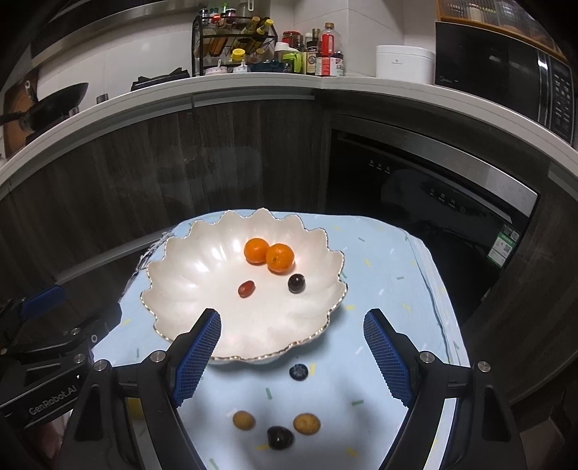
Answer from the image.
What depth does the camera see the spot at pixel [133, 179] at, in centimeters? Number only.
43.2
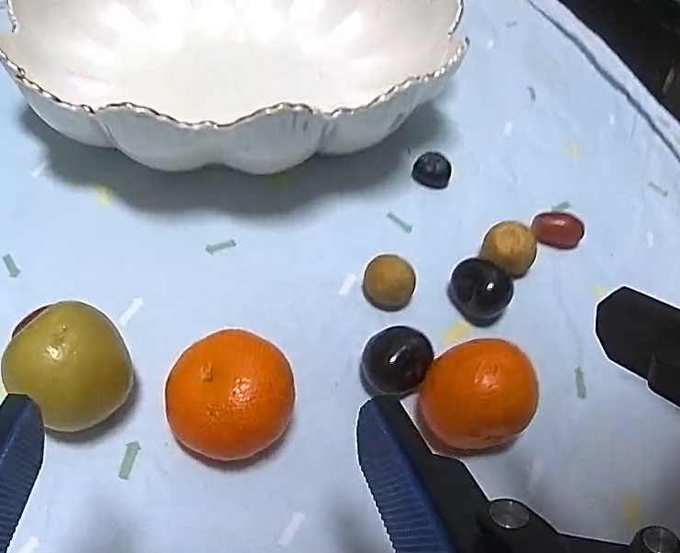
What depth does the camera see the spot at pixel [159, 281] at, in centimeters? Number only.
24.6
